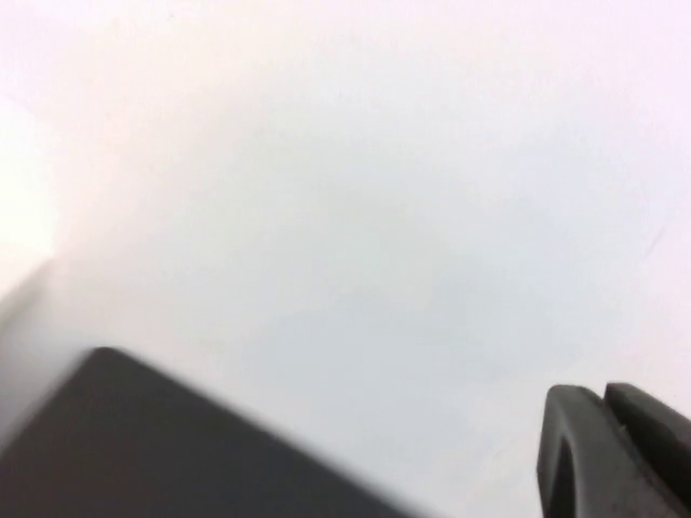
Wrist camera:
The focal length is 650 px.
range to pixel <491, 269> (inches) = 23.0
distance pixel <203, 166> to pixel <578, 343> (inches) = 14.7
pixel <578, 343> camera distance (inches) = 23.7
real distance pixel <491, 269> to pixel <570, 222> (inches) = 3.0
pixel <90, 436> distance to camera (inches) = 23.3
